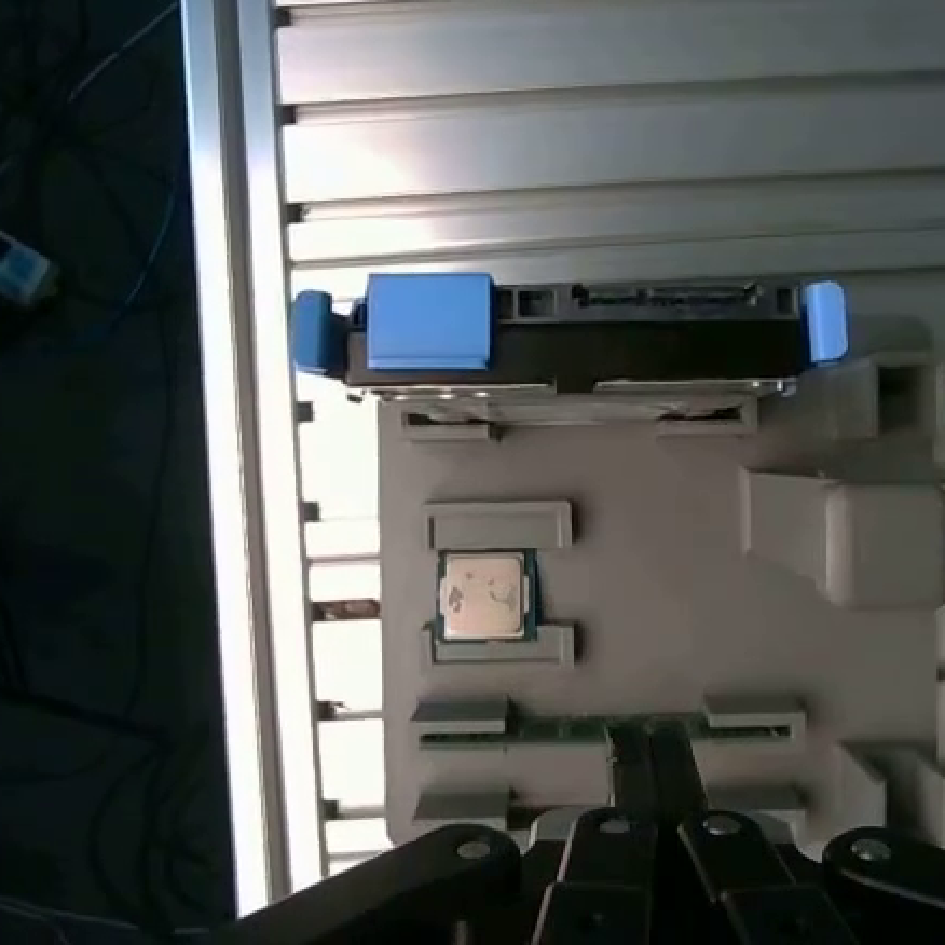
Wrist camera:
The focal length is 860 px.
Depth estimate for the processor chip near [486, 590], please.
That's 0.325 m.

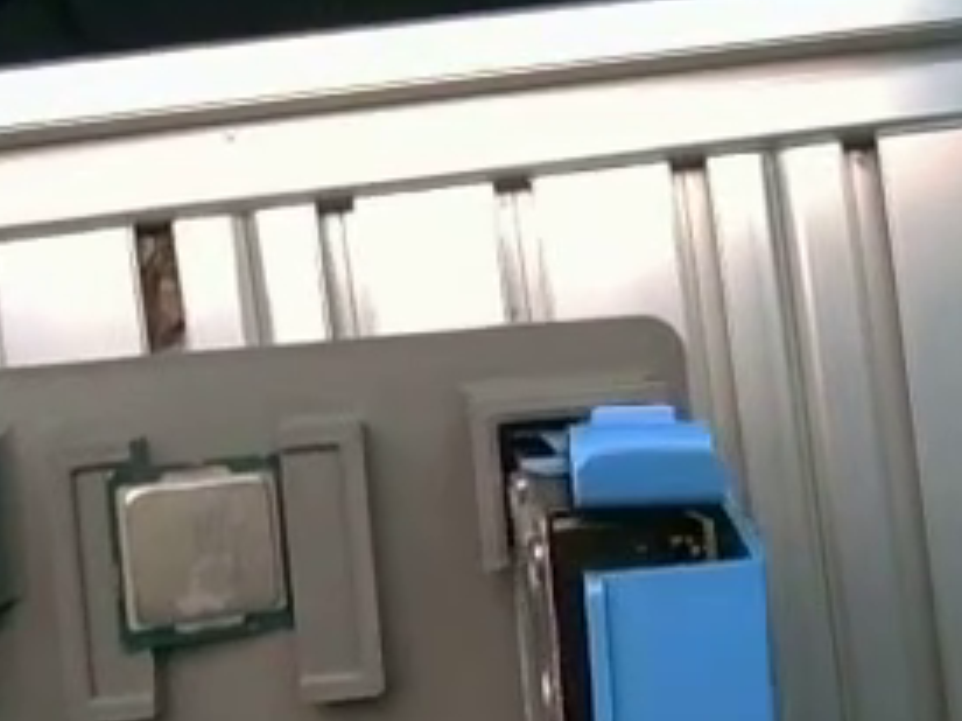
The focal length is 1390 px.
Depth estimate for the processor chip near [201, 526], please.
That's 0.289 m.

